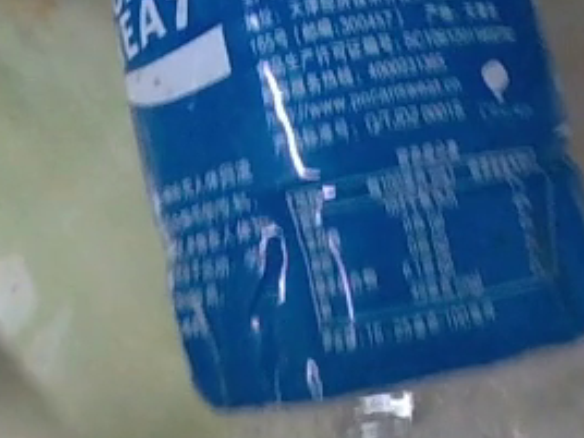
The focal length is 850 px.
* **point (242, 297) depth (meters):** 0.105
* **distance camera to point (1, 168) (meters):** 0.166
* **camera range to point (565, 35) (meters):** 0.165
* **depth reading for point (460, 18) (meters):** 0.102
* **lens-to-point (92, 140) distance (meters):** 0.166
